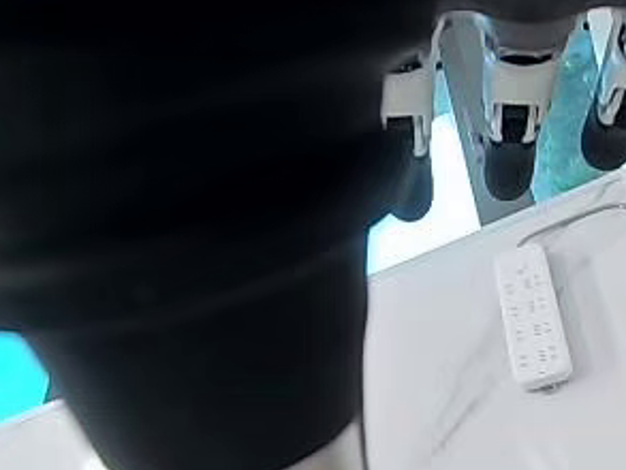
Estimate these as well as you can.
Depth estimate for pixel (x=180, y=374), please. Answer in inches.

2.3 in

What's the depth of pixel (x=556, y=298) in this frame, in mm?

801 mm

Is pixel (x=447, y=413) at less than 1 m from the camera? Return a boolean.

true

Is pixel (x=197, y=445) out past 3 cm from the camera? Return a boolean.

true

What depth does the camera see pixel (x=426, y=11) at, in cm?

6.5 cm

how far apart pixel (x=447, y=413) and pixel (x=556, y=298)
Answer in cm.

20.9 cm

